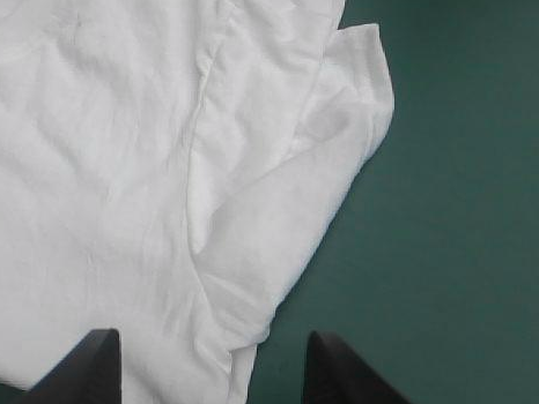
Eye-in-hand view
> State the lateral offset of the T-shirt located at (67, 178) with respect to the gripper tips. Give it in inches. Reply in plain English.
To be in line with the T-shirt located at (67, 178), the fingertips should slide 3.1 in to the left.
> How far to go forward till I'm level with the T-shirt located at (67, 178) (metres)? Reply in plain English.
Along the tool axis, the T-shirt located at (67, 178) sits beyond the tool tip by 0.202 m.
